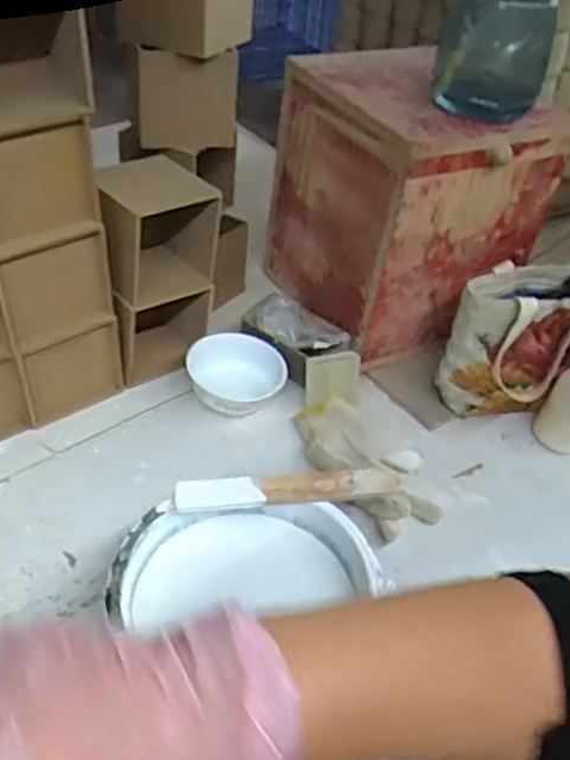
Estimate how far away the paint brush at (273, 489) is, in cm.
65.0
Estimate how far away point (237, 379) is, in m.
0.81
